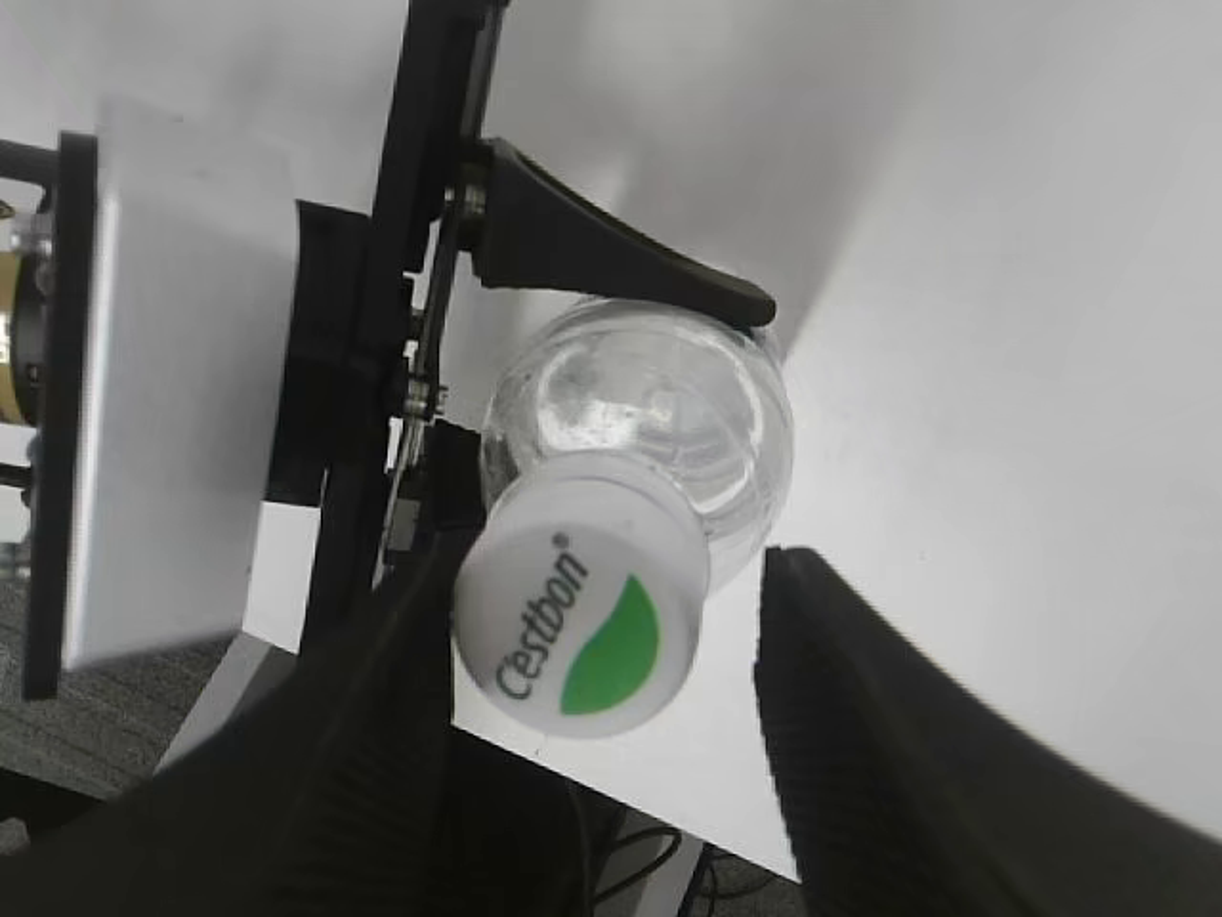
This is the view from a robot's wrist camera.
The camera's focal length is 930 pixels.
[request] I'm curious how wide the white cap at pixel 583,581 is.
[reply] Roughly 3 cm.
